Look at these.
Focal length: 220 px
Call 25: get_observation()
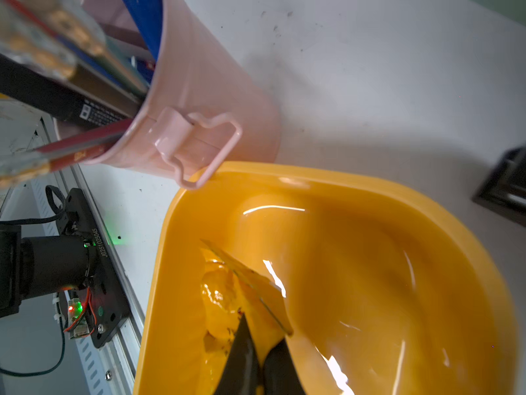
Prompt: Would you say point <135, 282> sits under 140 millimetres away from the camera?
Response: Nope

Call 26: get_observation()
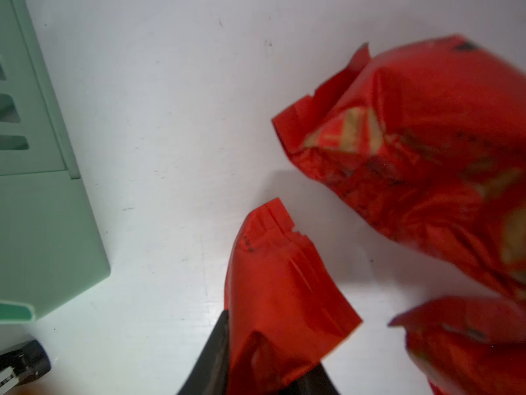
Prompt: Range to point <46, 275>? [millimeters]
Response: 108 millimetres

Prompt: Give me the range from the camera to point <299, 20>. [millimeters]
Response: 90 millimetres

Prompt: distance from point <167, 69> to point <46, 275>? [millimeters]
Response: 116 millimetres

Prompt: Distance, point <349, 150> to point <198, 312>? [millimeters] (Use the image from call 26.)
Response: 121 millimetres

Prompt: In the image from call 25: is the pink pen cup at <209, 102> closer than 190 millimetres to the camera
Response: Yep

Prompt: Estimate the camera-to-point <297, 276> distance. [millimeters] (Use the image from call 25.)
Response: 162 millimetres

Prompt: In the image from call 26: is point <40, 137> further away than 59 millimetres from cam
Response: Yep

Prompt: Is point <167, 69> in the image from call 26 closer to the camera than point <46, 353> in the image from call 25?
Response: Yep

